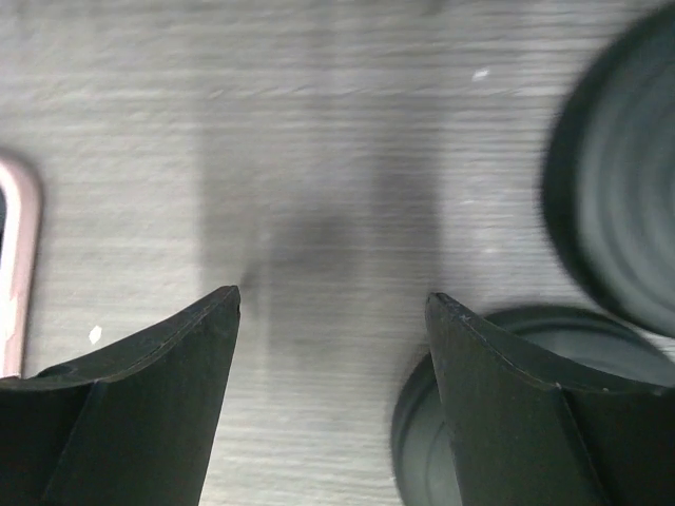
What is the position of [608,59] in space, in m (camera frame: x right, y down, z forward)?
(0.085, -0.061, 0.130)

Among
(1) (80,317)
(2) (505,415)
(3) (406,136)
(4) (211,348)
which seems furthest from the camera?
(1) (80,317)

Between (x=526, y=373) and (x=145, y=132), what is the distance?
0.140 meters

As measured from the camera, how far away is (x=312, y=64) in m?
0.136

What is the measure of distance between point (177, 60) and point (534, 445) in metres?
0.149

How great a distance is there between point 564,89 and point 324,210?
0.088 m

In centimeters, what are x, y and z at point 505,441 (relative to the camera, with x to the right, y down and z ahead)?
(3.3, 3.7, 8.0)

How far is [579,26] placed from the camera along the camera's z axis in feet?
0.423

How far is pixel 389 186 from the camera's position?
14.3 cm

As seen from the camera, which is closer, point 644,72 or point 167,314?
point 644,72

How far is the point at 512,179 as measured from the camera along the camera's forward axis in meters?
0.140

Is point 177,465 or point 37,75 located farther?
point 37,75

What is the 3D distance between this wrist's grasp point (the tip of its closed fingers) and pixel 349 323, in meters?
0.012

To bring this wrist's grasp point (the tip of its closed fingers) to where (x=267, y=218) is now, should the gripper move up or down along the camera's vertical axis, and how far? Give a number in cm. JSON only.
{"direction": "up", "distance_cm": 3.0}

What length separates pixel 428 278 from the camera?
0.149 metres

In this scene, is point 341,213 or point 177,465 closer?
point 177,465

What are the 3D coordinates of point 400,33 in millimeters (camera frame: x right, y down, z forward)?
(20, -71, 133)

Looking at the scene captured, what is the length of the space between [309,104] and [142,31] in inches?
2.41

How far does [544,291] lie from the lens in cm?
14.7

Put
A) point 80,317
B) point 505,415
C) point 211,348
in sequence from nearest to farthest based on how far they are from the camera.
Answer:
point 505,415 < point 211,348 < point 80,317

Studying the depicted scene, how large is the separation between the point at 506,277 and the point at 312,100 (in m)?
0.092

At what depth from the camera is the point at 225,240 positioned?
0.496ft

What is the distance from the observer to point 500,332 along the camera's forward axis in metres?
0.102

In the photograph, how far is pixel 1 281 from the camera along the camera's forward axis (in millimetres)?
148

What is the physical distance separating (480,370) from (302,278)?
0.076 meters

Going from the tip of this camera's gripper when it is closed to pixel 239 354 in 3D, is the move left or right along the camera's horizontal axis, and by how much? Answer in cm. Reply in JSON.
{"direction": "left", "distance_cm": 3.6}

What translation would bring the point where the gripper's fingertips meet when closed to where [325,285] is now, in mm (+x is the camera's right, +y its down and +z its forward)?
(-2, -6, 3)
